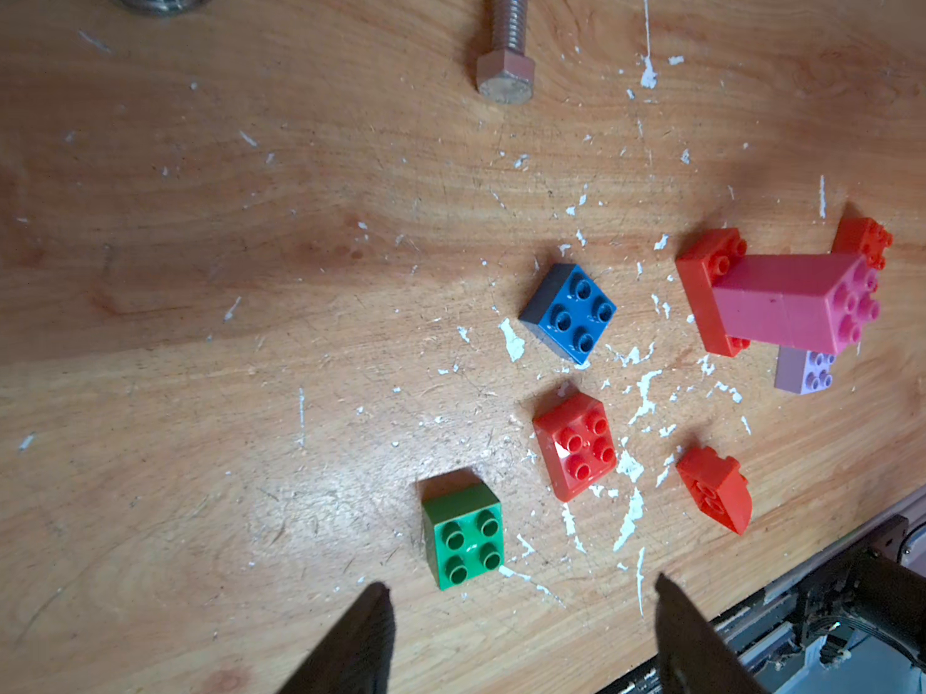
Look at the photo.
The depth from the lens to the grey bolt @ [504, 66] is 15 cm.
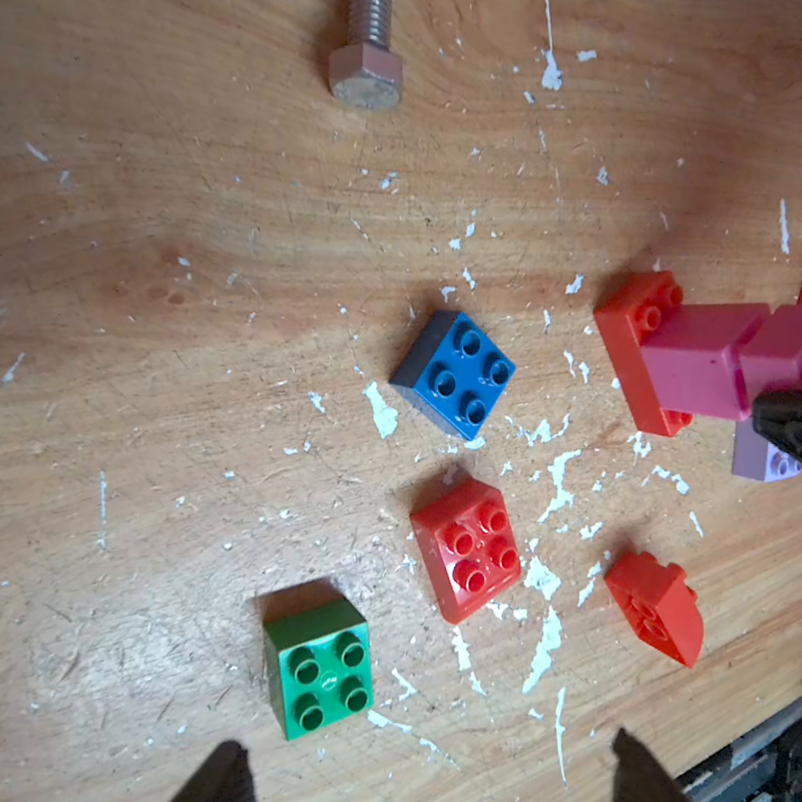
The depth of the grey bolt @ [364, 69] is 17 cm.
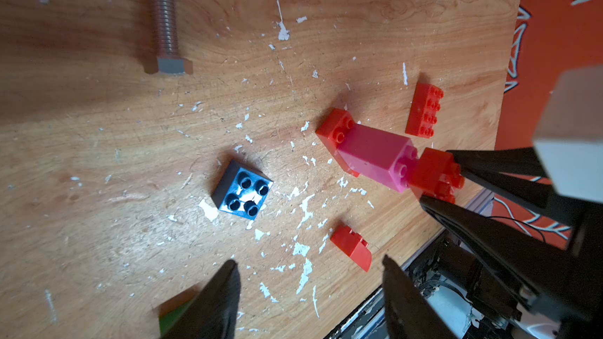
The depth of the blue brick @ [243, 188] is 17 cm.
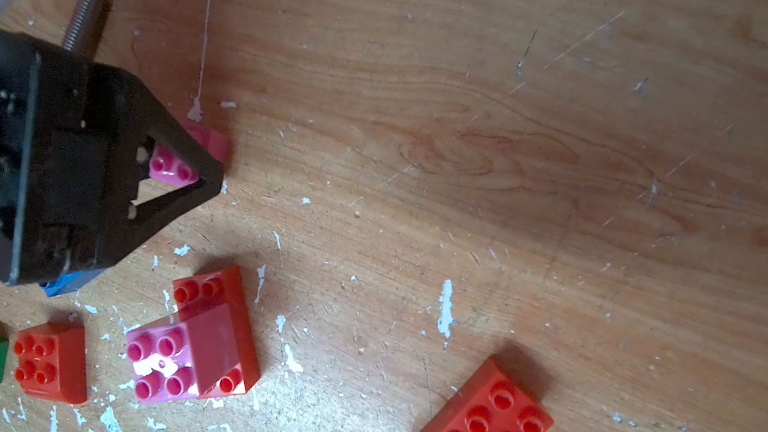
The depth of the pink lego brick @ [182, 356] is 16 cm.
